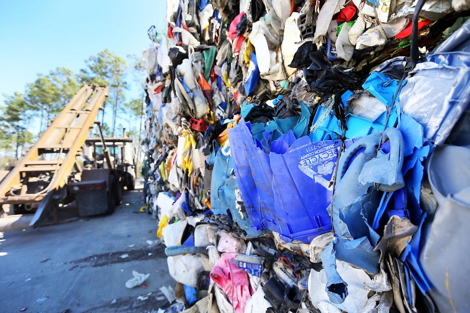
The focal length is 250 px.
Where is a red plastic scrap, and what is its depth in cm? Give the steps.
Pixel: (409, 29)
Endpoints: (394, 37), (429, 19)
Size in pixels = √((429 - 394)² + (37 - 19)²) = 39 px
True size ≈ 14.0 cm
Depth = focal length · true size / size in pixels = 250 · 14.0 / 39 = 89.7 cm
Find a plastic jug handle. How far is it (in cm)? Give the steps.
Pixel: (395, 148)
Endpoints: (392, 127), (399, 175)
Size in pixels = √((399 - 392)² + (175 - 127)²) = 49 px
True size ≈ 15.0 cm
Depth = focal length · true size / size in pixels = 250 · 15.0 / 49 = 76.5 cm
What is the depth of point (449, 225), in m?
0.701
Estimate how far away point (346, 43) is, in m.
1.028
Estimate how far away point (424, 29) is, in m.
0.889
